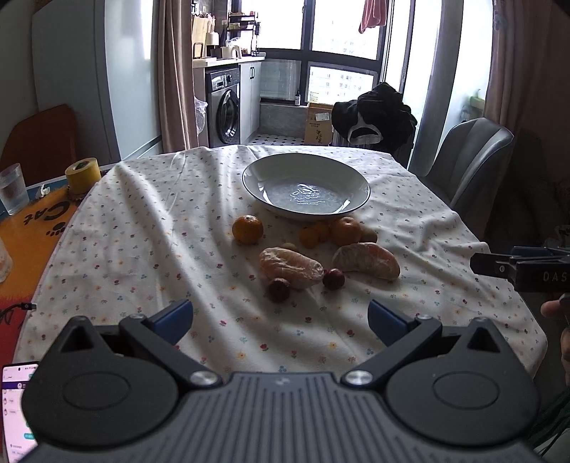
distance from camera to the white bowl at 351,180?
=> 45.1cm
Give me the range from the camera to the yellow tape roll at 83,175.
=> 42.6cm
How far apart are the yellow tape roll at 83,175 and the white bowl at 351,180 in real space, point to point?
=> 53.7cm
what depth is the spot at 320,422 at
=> 4.5cm
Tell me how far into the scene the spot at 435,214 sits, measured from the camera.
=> 43.7cm
